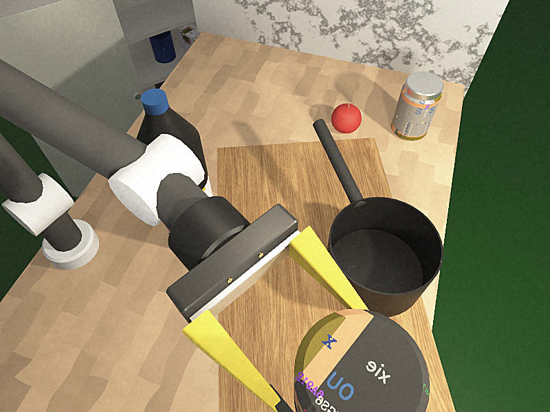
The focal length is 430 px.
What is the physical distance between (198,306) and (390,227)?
479 mm

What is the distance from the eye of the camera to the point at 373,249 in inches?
29.06

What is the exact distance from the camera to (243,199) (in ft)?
2.644

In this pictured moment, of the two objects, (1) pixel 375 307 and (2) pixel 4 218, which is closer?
(1) pixel 375 307

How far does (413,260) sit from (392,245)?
43 mm

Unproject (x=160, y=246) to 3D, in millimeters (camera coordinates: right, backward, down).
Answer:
(-201, -749, 72)

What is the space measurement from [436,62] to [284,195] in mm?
489

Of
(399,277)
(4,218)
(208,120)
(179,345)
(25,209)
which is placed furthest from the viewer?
(4,218)

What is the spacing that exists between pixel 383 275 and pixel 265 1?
2.238 ft

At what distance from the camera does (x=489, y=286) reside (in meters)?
1.595

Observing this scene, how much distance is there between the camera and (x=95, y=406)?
603mm

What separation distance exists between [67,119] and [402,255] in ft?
1.817

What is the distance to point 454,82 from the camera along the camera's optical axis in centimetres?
99.2

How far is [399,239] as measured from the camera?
0.749 meters

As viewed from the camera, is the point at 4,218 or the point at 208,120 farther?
the point at 4,218

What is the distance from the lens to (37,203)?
60.6 cm

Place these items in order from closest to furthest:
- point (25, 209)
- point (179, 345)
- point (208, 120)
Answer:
point (25, 209) < point (179, 345) < point (208, 120)

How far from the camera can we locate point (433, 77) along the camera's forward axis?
81.4 centimetres

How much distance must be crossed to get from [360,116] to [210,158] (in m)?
0.319

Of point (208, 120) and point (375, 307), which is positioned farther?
point (208, 120)

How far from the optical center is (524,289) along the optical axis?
1588mm

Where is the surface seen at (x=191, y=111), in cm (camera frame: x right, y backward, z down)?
(-18.5, -94.4, -20.9)

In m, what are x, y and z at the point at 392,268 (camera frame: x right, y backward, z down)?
(0.197, -0.718, 0.105)
